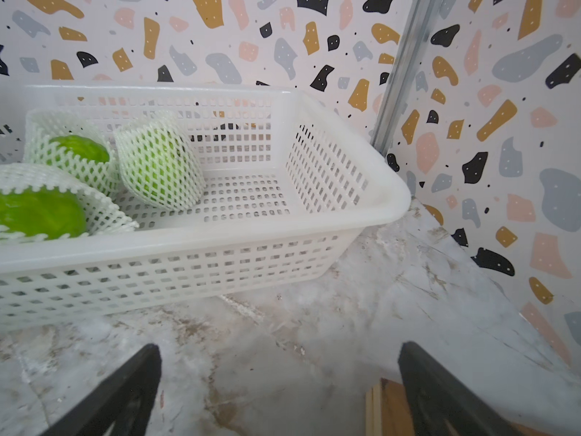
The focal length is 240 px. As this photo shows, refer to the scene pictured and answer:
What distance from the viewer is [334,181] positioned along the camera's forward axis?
0.24 m

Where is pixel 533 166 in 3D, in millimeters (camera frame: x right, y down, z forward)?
(259, -51, 271)

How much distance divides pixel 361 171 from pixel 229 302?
151mm

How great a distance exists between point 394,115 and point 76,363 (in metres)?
0.53

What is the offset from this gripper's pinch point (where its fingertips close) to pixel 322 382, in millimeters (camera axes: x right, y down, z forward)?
(25, 57, 77)

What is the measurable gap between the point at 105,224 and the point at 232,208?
5.25 inches

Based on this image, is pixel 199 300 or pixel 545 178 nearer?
pixel 199 300

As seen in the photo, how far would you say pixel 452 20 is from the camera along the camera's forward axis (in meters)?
0.35

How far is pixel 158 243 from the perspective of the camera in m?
0.11

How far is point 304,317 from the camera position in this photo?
206 millimetres

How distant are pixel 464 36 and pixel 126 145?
438 millimetres

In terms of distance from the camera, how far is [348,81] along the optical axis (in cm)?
45.4

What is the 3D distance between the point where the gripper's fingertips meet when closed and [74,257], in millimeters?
94

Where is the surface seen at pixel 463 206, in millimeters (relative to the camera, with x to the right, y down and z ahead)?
(240, -14, 349)

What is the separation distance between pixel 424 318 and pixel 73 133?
0.37m

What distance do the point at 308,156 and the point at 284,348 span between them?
196mm

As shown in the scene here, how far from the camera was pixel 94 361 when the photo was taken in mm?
164

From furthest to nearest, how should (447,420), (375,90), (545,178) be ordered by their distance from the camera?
(375,90), (545,178), (447,420)

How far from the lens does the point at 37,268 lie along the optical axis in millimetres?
97

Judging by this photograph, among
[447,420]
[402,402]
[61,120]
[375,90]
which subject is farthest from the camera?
[375,90]

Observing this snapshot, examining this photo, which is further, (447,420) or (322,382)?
(322,382)

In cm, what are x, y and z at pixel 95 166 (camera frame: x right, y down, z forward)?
(-18.0, -4.5, 21.8)

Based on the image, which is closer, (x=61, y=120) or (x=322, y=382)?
(x=322, y=382)

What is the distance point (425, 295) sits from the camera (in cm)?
23.7

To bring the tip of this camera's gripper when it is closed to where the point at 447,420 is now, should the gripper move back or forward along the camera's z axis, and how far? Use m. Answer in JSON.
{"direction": "back", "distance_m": 0.023}

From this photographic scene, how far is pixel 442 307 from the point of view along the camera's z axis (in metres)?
0.23

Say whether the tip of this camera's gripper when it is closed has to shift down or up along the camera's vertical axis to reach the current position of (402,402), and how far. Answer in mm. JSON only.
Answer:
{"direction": "down", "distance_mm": 48}
